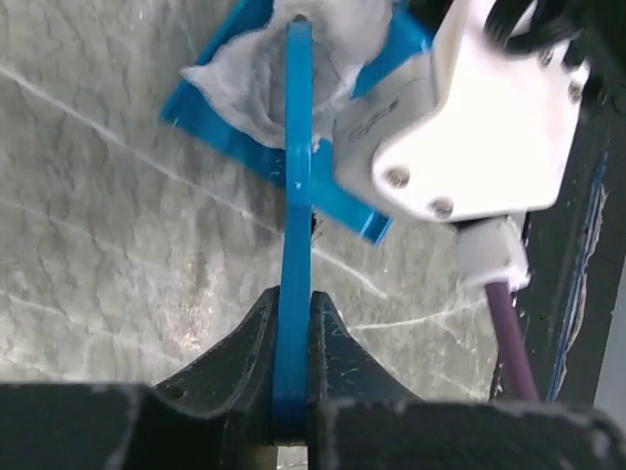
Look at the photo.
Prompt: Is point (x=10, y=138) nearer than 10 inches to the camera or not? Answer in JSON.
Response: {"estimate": true}

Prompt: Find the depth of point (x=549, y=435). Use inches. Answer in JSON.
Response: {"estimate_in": 1.3}

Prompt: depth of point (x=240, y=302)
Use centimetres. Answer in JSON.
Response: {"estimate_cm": 24.4}

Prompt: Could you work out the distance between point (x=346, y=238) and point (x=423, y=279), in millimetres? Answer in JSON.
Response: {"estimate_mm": 62}

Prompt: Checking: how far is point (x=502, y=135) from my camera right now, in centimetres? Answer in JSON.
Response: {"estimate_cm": 13.2}

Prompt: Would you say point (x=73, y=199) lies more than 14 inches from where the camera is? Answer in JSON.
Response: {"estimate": false}

